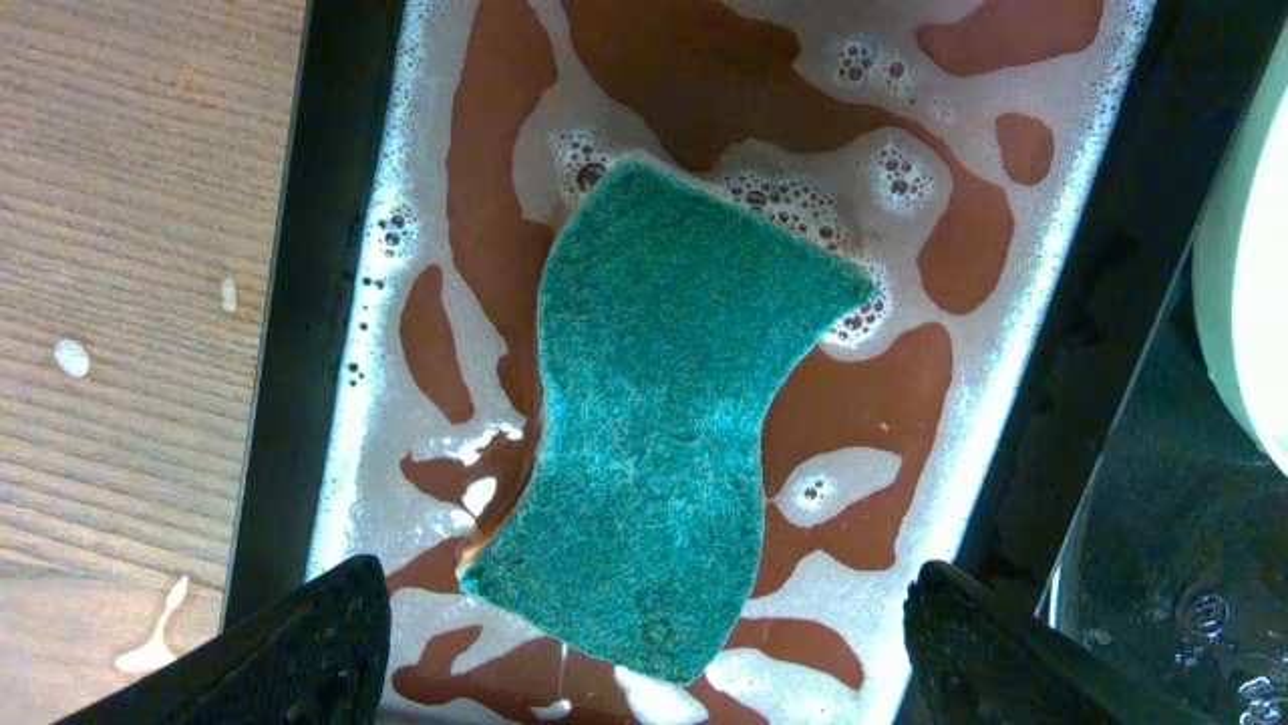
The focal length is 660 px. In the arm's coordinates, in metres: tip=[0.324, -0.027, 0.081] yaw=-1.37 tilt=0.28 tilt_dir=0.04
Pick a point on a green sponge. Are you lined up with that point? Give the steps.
Green sponge: at (675, 421)
Spot straight below the gripper: (634, 456)
Error right in the picture ~ 0.010 m
Error up in the picture ~ 0.009 m
Picture right, in the arm's axes = (cos(yaw), sin(yaw)) = (cos(-1.37), sin(-1.37)) = (0.199, -0.980)
Picture up, in the arm's axes = (-sin(yaw), cos(yaw)) = (0.980, 0.199)
Move = error right * picture right + error up * picture up = 0.010 * (0.199, -0.980) + 0.009 * (0.980, 0.199) = (0.011, -0.008) m
Target = tip + move = (0.324, -0.027) + (0.011, -0.008) = (0.335, -0.035) m
Distance to move = sqrt(0.011**2 + (-0.008)**2) = 0.014 m
Lined up (within 0.02 m)? 0.014 < 0.02, so yes
